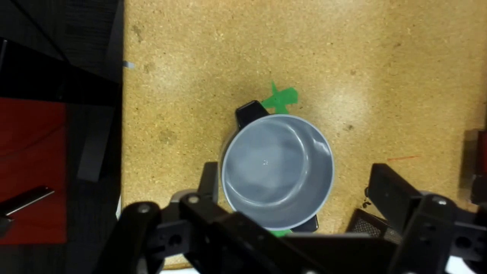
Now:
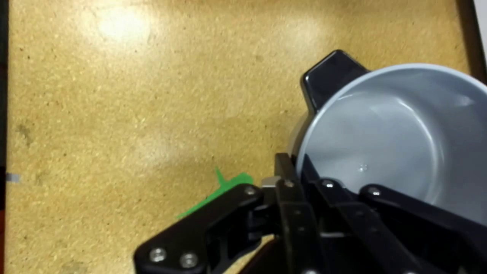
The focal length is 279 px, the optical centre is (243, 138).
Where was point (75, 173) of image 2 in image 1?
[171, 68]
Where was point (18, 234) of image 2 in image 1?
[132, 105]
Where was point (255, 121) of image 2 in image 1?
[306, 48]
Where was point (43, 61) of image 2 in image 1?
out of view
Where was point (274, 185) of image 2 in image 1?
on the gripper
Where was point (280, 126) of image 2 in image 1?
[324, 55]
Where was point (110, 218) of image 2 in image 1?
[193, 105]
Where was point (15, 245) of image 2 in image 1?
[130, 112]
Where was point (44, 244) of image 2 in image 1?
[149, 116]
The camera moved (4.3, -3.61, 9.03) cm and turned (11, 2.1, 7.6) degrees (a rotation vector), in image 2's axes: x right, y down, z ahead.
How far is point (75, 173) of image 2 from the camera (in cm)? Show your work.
Match in image 1: (171, 68)
Lens distortion: small
Without the rotation = (171, 68) rotated by (-11, -2.1, -7.6) degrees = (157, 133)
Disparity in x = 157 - 75 = 82 px
Pixels from centre = 157 - 243 = -86 px
Depth = (focal length * move right - pixels from centre * move ahead) / disparity = (279 * 4.3 - (-86) * 9.03) / 82 = (1199.7 - (-776.58)) / 82 = 1976.28 / 82 = 24.1 cm
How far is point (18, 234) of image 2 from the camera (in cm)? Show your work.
Match in image 1: (132, 105)
Lens distortion: small
Without the rotation = (132, 105) rotated by (-11, -2.1, -7.6) degrees = (120, 174)
Disparity in x = 120 - 18 = 102 px
Pixels from centre = 120 - 243 = -123 px
Depth = (focal length * move right - pixels from centre * move ahead) / disparity = (279 * 4.3 - (-123) * 9.03) / 102 = (1199.7 - (-1110.69)) / 102 = 2310.39 / 102 = 22.7 cm
